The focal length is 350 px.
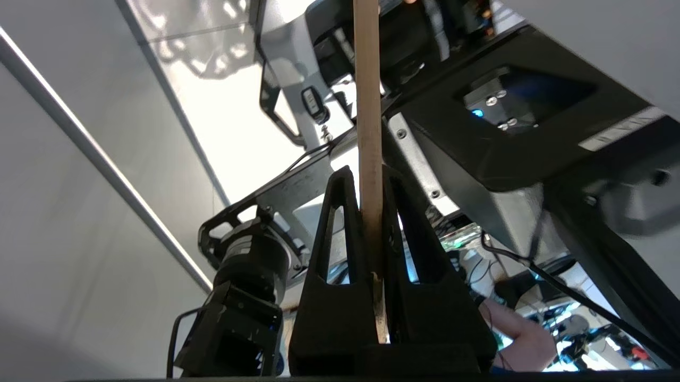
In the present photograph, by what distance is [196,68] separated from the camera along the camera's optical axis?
0.820 meters

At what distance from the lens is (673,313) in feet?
0.427

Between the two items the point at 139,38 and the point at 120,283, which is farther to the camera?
the point at 139,38

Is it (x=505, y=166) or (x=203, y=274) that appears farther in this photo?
(x=203, y=274)

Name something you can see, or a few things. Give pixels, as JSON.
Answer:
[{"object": "chopstick", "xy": [367, 106]}]

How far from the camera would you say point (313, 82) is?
0.659 metres

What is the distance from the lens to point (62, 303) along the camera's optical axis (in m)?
0.327

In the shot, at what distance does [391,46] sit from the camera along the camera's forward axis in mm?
694

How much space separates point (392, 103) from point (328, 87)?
0.305 meters

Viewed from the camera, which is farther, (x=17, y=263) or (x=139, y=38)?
(x=139, y=38)

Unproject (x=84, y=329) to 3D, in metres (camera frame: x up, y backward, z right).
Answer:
(-0.134, -0.344, -0.255)

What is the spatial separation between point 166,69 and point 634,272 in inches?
35.55

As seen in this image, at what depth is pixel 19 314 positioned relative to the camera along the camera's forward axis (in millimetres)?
281

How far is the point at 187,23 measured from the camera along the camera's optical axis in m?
0.741

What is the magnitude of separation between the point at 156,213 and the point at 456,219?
1.591ft

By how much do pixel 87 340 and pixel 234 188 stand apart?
32.04 inches

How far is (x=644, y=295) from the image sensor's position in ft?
0.451

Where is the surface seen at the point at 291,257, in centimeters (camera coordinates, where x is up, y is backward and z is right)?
(-8.3, -46.4, -6.4)
